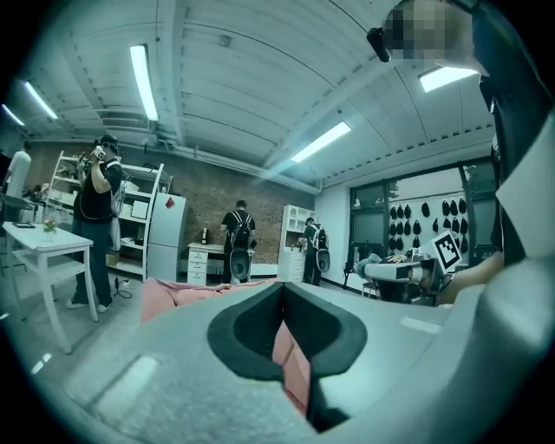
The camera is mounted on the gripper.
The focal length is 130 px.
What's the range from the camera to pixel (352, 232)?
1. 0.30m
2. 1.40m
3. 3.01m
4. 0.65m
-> 3. 3.01m
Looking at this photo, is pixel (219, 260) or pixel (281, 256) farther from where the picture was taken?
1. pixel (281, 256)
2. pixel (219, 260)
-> 1. pixel (281, 256)
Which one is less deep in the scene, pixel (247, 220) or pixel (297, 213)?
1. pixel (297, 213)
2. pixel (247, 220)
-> 2. pixel (247, 220)
